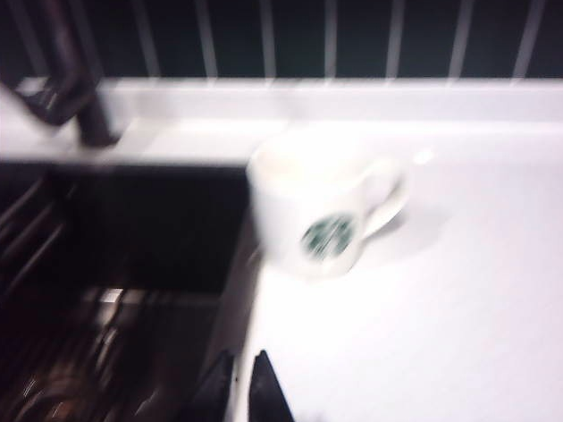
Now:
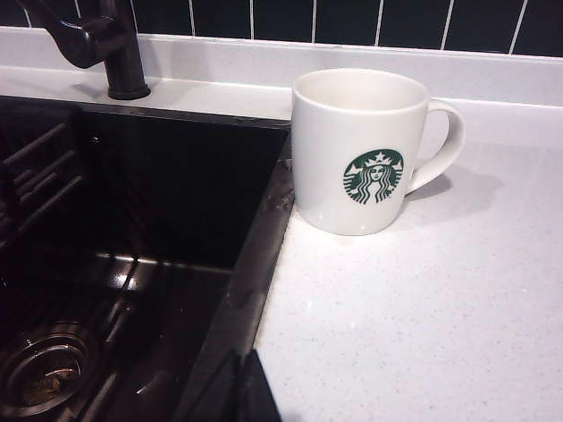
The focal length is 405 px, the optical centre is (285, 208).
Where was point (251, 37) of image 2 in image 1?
[214, 74]
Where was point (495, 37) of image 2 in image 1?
[436, 63]
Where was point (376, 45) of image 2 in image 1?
[331, 78]
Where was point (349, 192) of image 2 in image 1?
[309, 252]
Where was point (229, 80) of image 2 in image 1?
[195, 117]
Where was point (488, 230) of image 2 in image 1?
[433, 267]
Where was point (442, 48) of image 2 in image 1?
[392, 78]
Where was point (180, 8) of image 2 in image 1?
[141, 53]
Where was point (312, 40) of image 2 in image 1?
[273, 75]
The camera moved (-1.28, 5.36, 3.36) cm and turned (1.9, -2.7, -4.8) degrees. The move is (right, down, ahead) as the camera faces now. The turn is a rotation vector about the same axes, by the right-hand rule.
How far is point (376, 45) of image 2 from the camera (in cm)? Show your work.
In image 1: (331, 78)
Lens distortion: small
Corrected for the turn = (331, 78) rotated by (-1.9, 2.7, 4.8) degrees = (360, 97)
Disparity in y = 97 - 45 = 52 px
Pixels from centre = 97 - 208 = -111 px
Depth = (focal length * move down - pixels from centre * move ahead) / disparity = (405 * 5.36 - (-111) * 3.36) / 52 = (2170.8 - (-372.96)) / 52 = 2543.76 / 52 = 48.9 cm
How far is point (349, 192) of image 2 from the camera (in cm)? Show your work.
In image 1: (309, 252)
Lens distortion: small
Corrected for the turn = (309, 252) rotated by (-1.9, 2.7, 4.8) degrees = (324, 268)
Disparity in y = 268 - 192 = 76 px
Pixels from centre = 268 - 208 = 60 px
Depth = (focal length * move down - pixels from centre * move ahead) / disparity = (405 * 5.36 - 60 * 3.36) / 76 = (2170.8 - 201.6) / 76 = 1969.2 / 76 = 25.9 cm
